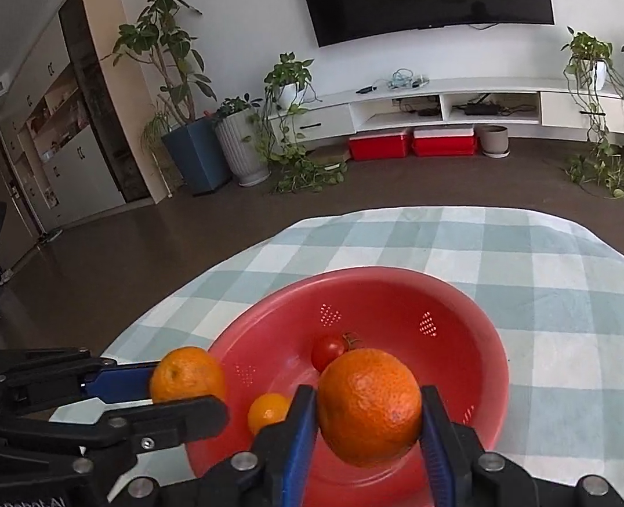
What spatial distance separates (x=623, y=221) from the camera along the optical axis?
3.240 feet

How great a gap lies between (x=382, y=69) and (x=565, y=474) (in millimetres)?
2141

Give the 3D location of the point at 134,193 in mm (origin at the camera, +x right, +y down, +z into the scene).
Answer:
(-1672, -604, 3020)

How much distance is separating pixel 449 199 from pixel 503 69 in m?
0.931

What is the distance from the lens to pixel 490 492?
2.17 inches

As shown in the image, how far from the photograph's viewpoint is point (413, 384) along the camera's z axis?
0.096 m

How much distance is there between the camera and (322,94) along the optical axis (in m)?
2.097

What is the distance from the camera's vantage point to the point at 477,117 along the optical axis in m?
1.597

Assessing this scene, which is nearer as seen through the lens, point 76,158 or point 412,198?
point 412,198

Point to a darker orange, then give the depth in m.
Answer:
[370,408], 0.089 m

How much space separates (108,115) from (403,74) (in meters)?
2.433

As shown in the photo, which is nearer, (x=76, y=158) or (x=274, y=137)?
(x=274, y=137)

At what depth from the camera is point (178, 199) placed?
9.060 ft

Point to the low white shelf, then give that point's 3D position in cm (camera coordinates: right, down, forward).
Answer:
(481, 106), at (86.1, -82.4, 164.3)

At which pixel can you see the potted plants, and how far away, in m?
[167,77], 2.253 m

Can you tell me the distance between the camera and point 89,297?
74.33 inches

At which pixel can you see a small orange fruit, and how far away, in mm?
(267, 412), 209 mm

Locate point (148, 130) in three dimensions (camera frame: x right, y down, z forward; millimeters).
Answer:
(-1357, -1035, 2583)

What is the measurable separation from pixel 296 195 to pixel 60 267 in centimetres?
247.8

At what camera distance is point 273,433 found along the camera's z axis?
0.084m

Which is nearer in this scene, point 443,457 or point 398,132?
point 443,457
